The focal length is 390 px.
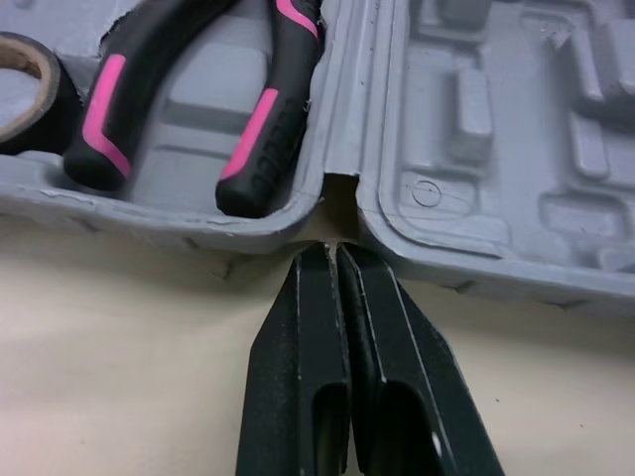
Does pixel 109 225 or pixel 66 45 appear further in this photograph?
pixel 66 45

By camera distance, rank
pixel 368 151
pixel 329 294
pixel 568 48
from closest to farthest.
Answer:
pixel 329 294 < pixel 368 151 < pixel 568 48

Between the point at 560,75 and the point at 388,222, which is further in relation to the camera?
the point at 560,75

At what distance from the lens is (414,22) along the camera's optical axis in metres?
0.120

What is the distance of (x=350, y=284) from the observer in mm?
74

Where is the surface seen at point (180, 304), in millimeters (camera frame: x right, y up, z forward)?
(-34, -17, 97)

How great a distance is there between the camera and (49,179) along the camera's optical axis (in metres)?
0.084

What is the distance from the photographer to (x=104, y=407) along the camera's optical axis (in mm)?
88

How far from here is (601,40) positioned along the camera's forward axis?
109mm

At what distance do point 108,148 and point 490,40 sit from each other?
0.116 m

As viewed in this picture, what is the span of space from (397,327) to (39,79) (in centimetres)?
11.1

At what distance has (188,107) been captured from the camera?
0.104m

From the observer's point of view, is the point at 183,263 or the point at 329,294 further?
the point at 183,263

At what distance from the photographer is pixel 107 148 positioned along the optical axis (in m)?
0.088

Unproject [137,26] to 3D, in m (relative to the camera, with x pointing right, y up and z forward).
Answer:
(-0.046, 0.054, 0.100)

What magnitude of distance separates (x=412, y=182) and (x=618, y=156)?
0.196 ft

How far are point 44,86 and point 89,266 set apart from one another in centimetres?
4.6

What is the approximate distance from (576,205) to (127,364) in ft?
0.397

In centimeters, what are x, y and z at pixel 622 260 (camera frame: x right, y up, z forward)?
(7.3, -0.6, 9.1)

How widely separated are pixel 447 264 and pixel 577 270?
2.7cm

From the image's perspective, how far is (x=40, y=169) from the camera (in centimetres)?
8.4

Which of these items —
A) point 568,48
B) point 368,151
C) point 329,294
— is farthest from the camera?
point 568,48

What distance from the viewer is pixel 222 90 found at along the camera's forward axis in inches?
4.16
